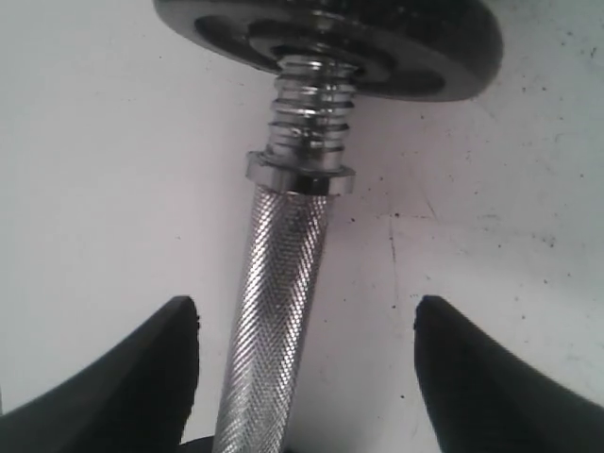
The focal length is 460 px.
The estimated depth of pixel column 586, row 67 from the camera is 0.135 meters.
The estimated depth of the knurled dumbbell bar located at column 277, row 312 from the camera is 0.130 meters.
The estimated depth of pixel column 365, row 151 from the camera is 0.175 meters.
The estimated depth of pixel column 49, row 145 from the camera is 0.297 meters.
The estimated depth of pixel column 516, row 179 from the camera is 0.147 meters.
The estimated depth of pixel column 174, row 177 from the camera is 0.235 meters.
